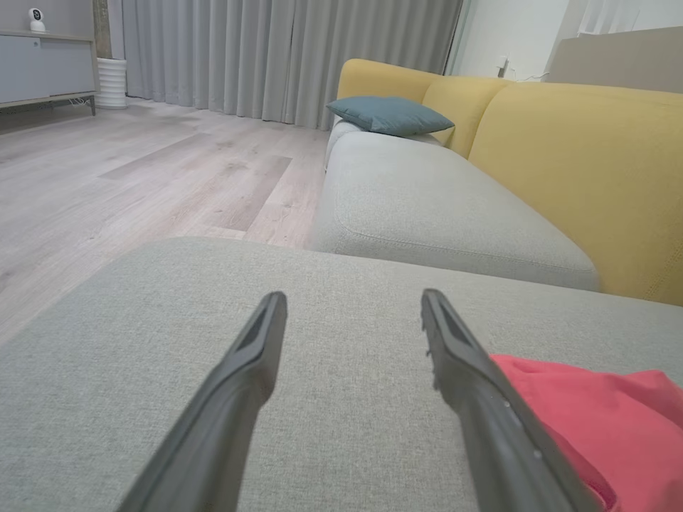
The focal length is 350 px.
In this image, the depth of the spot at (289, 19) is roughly 127.8 in.
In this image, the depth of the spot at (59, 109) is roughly 103.0 in.
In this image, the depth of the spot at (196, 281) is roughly 13.8 in.
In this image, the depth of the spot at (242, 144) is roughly 99.2 in.
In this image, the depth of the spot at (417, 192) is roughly 30.6 in.
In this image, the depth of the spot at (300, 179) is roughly 78.5 in.
